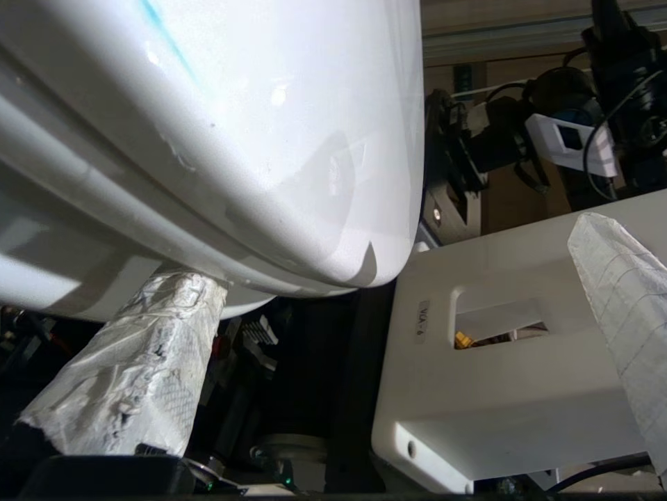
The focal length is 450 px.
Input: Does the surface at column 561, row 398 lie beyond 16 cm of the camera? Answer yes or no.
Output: yes
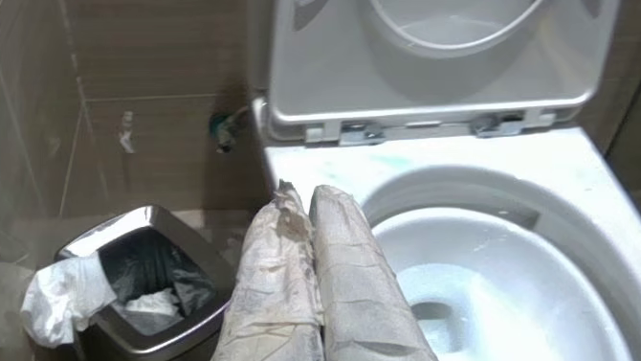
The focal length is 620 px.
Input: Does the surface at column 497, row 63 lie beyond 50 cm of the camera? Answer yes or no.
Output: yes
